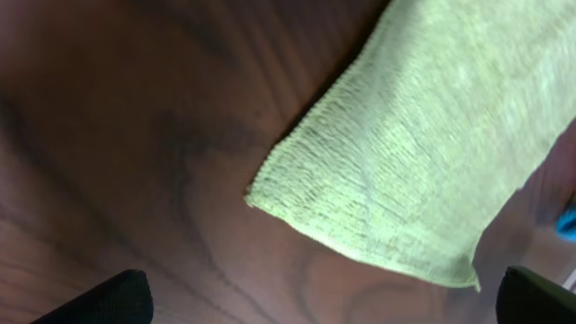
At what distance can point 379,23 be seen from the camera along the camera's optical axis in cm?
16.8

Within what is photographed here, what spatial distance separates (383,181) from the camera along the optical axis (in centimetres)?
23.0

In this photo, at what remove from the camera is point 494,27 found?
0.705 ft

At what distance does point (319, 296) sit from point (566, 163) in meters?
0.40

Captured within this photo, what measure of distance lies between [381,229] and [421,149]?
62mm

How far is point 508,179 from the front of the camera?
0.34 metres

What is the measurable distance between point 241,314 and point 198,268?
0.176 ft

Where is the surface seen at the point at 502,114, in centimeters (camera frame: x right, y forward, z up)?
(16.2, 27.2, 3.6)

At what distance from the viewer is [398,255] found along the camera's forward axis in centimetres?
28.9

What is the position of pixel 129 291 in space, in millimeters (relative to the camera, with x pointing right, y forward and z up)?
(-36, 89, -29)

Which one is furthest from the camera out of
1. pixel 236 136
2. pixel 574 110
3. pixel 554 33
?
pixel 574 110

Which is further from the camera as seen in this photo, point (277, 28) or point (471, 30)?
point (471, 30)

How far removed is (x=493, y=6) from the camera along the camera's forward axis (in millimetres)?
204

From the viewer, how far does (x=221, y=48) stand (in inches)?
5.26

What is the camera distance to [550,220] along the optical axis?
0.56m

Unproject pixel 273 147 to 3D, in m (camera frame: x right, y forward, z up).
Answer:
(-0.006, 0.170, 0.006)

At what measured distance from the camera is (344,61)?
0.17 meters

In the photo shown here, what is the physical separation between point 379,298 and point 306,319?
0.09m

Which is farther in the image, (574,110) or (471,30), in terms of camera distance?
(574,110)

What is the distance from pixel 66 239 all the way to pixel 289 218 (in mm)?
95

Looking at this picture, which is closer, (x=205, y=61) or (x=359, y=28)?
(x=205, y=61)

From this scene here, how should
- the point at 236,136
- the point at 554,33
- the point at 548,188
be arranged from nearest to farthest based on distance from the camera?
the point at 236,136
the point at 554,33
the point at 548,188

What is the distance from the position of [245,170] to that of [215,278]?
0.06 meters
